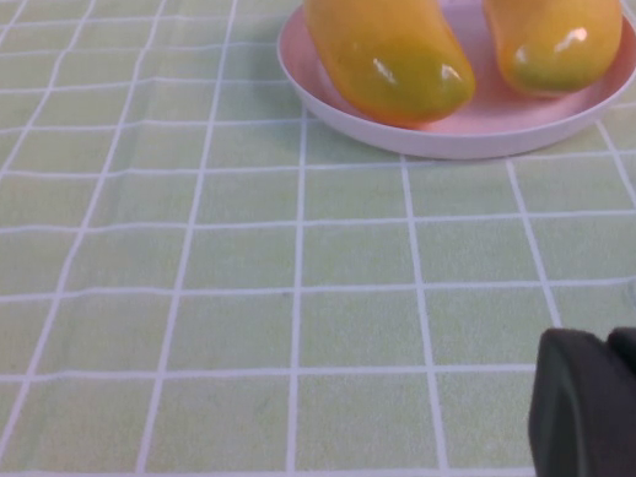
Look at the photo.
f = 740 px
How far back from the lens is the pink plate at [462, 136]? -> Approximately 33 cm.
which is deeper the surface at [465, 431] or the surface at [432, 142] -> The surface at [432, 142] is more distant.
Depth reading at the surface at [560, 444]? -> It's roughly 8 cm from the lens.
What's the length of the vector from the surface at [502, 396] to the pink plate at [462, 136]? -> Close to 13 cm.
